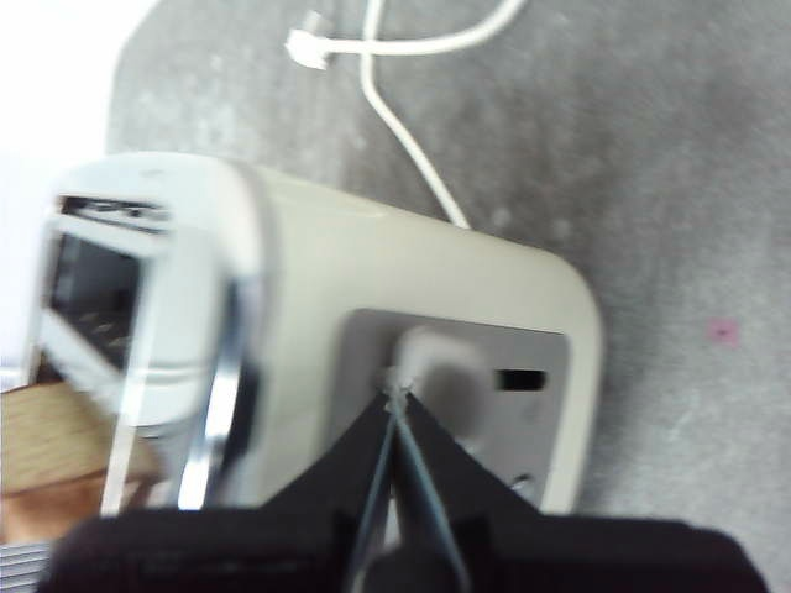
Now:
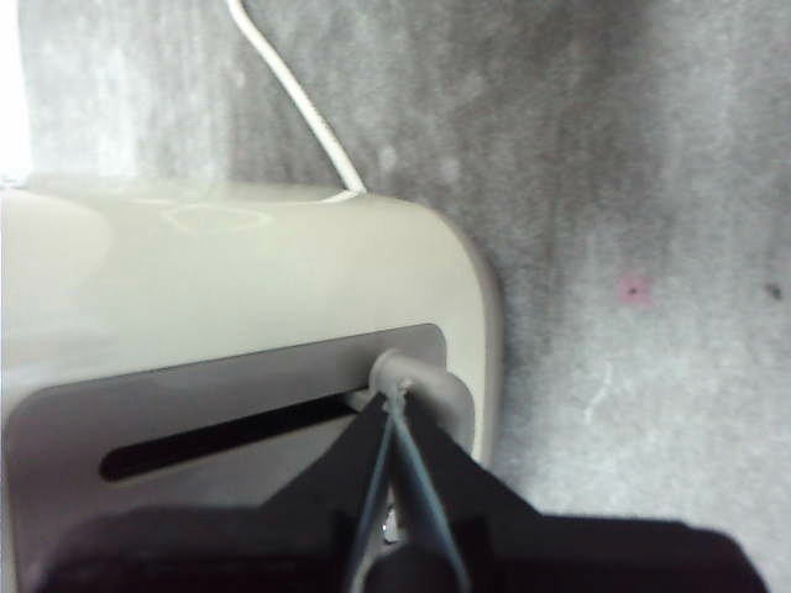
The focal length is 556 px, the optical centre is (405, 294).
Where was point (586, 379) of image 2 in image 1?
[674, 404]
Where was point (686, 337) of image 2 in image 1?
[767, 370]
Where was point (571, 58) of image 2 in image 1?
[681, 154]
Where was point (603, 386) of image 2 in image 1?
[690, 409]
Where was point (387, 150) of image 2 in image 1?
[502, 210]
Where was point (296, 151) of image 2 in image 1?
[408, 204]
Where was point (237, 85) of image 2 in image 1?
[356, 148]
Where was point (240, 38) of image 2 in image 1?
[367, 111]
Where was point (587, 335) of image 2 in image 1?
[679, 366]
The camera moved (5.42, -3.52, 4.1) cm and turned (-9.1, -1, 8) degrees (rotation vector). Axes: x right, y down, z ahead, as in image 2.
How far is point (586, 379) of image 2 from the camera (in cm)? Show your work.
Match in image 1: (674, 404)
Lens distortion: small
Corrected for the turn = (674, 404) rotated by (9.1, 1, -8) degrees = (689, 276)
Shift in x = 689 - 586 = 103 px
Pixels from centre = 689 - 405 = 284 px
Depth = (focal length · move right - pixels from centre · move ahead) / shift = (556 · 5.42 - 284 · 4.1) / 103 = (3013.52 - 1164.4) / 103 = 1849.12 / 103 = 18.0 cm
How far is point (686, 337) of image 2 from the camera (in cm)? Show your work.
Match in image 1: (767, 370)
Lens distortion: small
Corrected for the turn = (767, 370) rotated by (9.1, 1, -8) degrees = (781, 230)
Shift in y = 230 - 337 = -107 px
Pixels from centre = 230 - 294 = -64 px
Depth = (focal length · move down - pixels from centre · move ahead) / shift = (556 · (-3.52) - (-64) · 4.1) / (-107) = (-1957.12 - (-262.4)) / (-107) = -1694.72 / (-107) = 15.8 cm
